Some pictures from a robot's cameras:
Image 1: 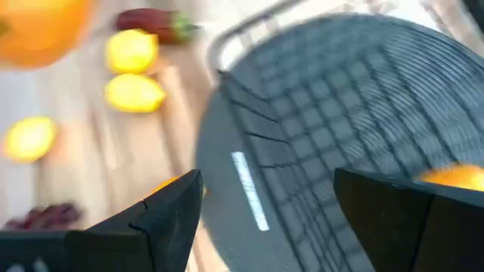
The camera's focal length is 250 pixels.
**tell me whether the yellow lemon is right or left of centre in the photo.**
Left

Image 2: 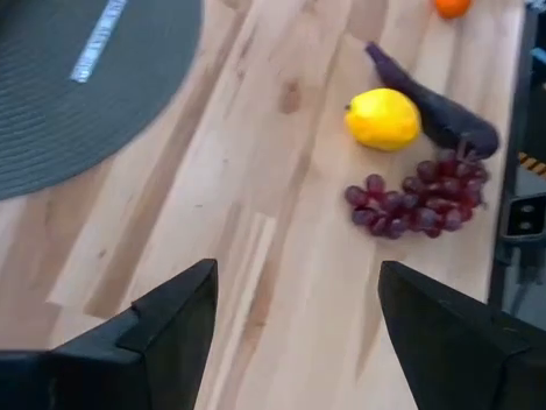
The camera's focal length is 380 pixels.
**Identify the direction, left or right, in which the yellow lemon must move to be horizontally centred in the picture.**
Left

